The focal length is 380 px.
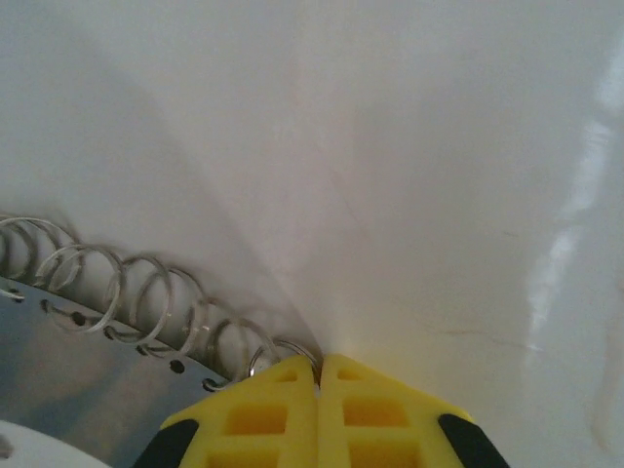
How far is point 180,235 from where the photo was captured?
3.76 inches

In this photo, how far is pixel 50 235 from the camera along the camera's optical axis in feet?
0.342

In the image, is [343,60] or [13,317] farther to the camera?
[13,317]

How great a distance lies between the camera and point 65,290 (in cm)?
10.6

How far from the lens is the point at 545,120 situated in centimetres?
7.0

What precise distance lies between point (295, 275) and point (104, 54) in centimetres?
6.9

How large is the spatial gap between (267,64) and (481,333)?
0.074m

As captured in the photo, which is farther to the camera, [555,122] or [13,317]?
[13,317]

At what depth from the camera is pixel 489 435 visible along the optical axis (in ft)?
0.287

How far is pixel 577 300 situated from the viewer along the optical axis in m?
0.076

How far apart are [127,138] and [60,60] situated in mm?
25

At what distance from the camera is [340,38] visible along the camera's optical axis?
7.6cm

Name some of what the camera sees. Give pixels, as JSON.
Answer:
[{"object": "keyring", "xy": [296, 345]}]

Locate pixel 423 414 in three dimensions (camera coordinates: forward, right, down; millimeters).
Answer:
(64, 19, 31)

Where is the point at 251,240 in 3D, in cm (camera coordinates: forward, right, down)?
(9.1, -1.5, 0.2)

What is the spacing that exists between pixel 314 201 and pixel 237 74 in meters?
0.032

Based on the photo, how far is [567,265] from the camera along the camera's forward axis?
2.96 inches

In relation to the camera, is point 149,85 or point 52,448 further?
point 52,448
